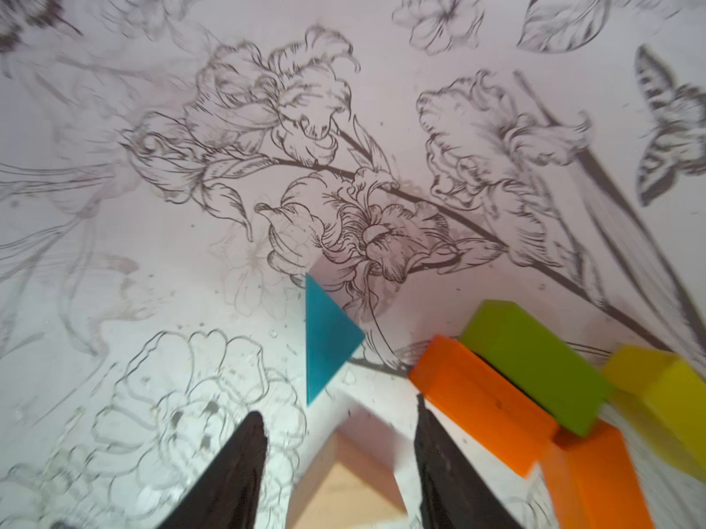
Out of the teal triangle at column 328, row 341 and the yellow block at column 684, row 412, closest to the camera is the teal triangle.
The tan wedge at column 345, row 486 sits 0.139 metres from the camera.
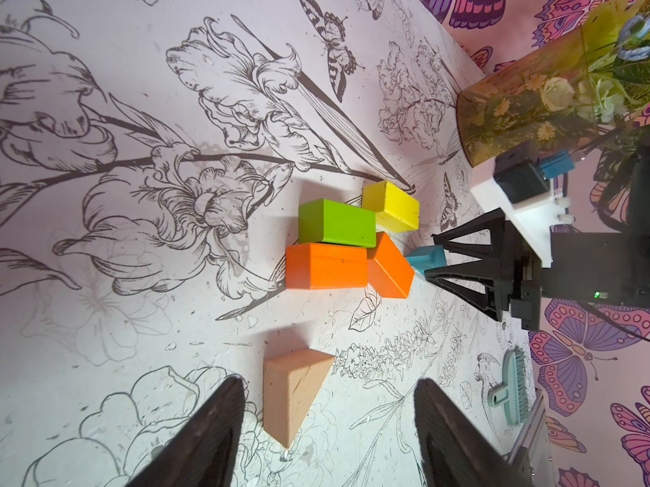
Out of the yellow block at column 392, row 205 and the table at column 81, row 337, closest to the camera is the table.
The point at column 117, row 276 sits 0.139 metres from the camera.
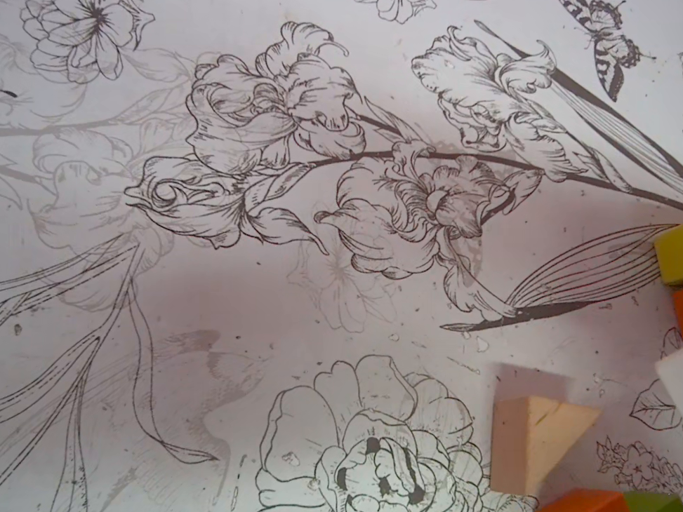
The point at column 664, row 141 sits 0.327 metres from the camera.
